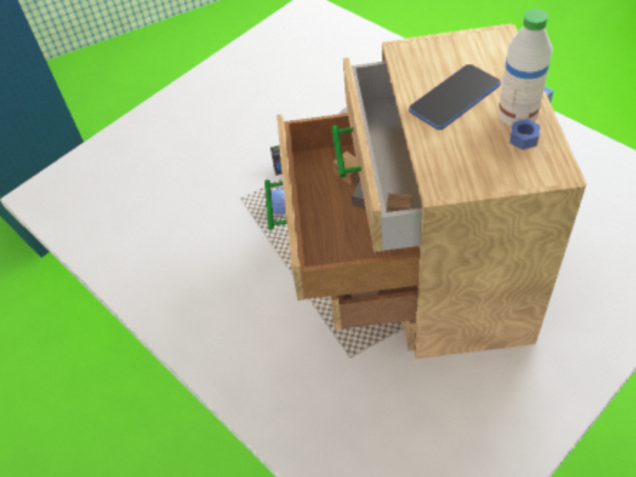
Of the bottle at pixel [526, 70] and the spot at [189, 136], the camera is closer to the bottle at pixel [526, 70].
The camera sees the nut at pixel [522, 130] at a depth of 1.07 m.
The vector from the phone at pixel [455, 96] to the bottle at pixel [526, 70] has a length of 0.14 m.
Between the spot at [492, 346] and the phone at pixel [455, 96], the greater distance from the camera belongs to the spot at [492, 346].
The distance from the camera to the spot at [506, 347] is 1.35 m.
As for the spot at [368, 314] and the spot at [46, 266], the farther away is the spot at [46, 266].
